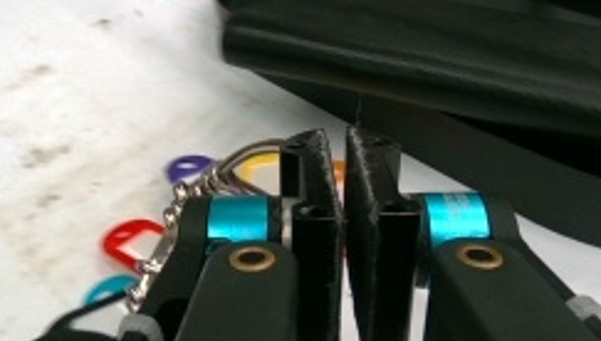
Prompt: Please tell me the depth of the spot at pixel (228, 53) as seen from the camera. [mm] Digits only.
Response: 194

Prompt: whether the spot at pixel (191, 319) is farther from the viewer than the spot at pixel (317, 119)
Response: no

Prompt: what is distance of the spot at pixel (248, 25) to the camera
[mm] Digits only.
Response: 192

Prompt: depth of the spot at pixel (513, 139)
[mm] Digits only.
Response: 179

